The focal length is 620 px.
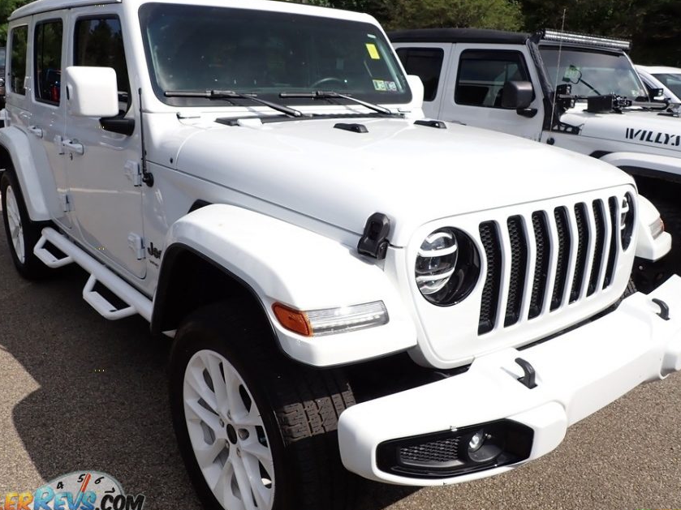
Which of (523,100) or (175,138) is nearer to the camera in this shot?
(175,138)

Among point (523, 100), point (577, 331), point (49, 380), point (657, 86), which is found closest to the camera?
point (577, 331)

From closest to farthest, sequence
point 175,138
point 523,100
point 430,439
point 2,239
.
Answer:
point 430,439 → point 175,138 → point 523,100 → point 2,239

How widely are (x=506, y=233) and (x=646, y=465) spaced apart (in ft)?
5.06

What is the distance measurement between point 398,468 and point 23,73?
4.11 meters

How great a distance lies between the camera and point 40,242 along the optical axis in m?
4.27

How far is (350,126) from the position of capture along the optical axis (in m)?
2.83

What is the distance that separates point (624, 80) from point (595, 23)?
20840mm

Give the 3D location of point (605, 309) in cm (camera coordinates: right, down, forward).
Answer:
(109, 22, 259)

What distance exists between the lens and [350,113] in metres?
3.31

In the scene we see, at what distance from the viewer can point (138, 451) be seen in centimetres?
278

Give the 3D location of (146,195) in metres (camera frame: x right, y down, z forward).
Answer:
(-0.92, -0.28, 2.91)

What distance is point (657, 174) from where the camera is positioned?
437 cm

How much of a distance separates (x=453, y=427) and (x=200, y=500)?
1205 millimetres

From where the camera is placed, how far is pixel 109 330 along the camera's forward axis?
3.97 meters

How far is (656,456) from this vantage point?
9.51 feet

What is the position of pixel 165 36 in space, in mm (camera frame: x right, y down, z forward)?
(-840, -1049, 2963)

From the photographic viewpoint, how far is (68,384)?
3.31 m

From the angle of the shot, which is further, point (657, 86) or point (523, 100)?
point (657, 86)

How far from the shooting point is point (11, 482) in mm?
2547

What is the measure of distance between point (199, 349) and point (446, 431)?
0.93 metres

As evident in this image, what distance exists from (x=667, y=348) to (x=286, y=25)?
2.41 metres
